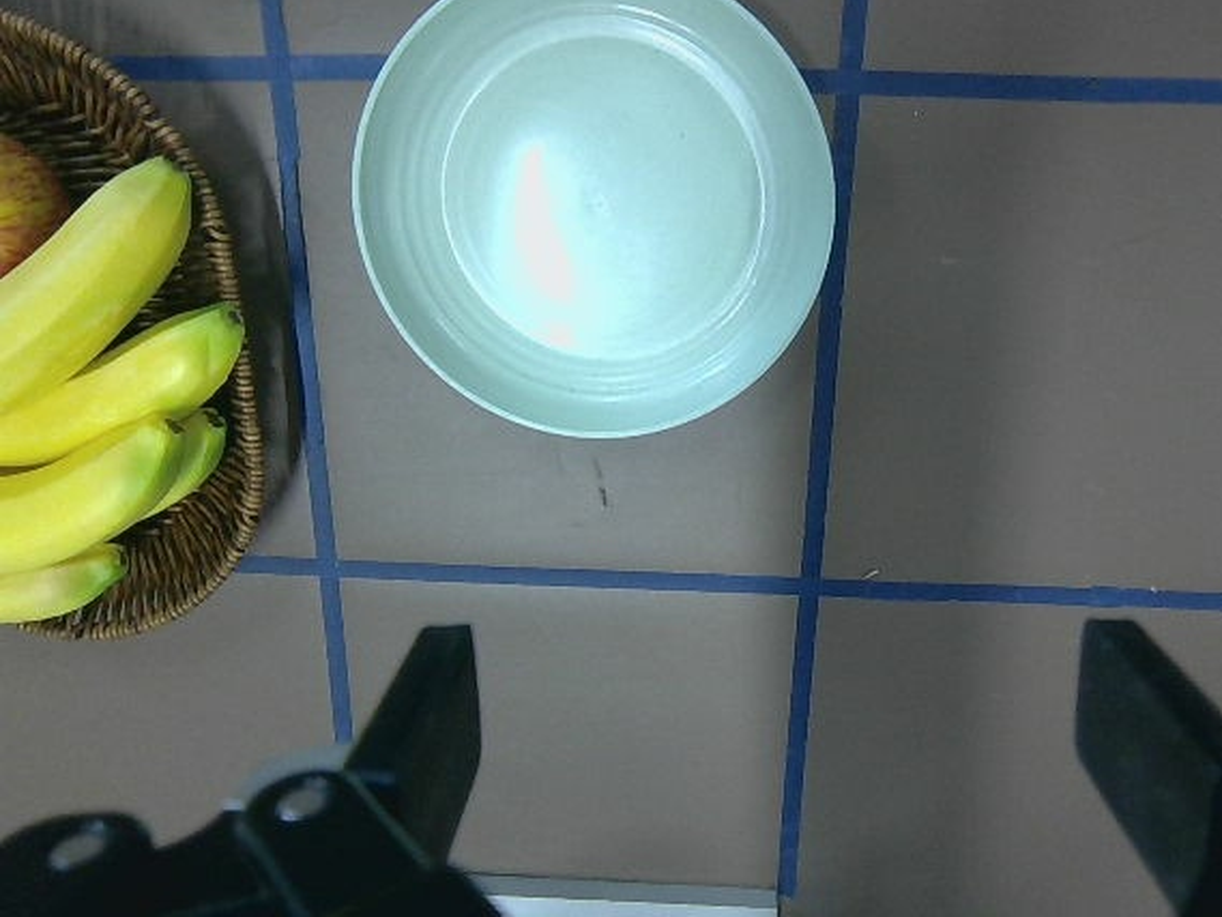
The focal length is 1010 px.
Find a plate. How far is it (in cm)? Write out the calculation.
Pixel: (593, 181)
Edge pixels: (353, 194), (834, 194)
Size in pixels = 834 - 353 = 481 px
Actual size ≈ 19.6 cm
Distance = focal length * actual size / size in pixels = 1010 * 19.6 / 481 = 41.2 cm
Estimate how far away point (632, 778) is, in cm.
53.0
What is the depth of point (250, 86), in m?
0.422
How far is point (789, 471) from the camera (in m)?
0.470
